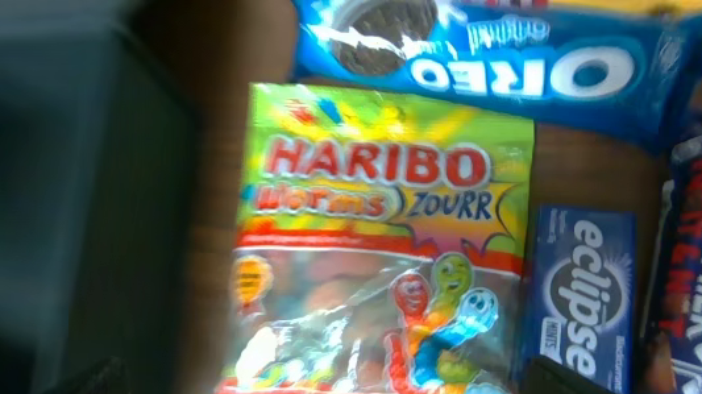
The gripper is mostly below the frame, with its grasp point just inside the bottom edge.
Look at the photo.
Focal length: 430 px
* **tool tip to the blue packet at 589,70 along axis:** 115mm
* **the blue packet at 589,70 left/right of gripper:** Right
